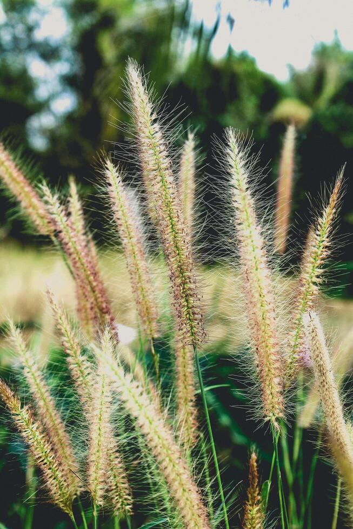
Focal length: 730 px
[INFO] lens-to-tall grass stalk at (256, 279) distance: 360 mm.
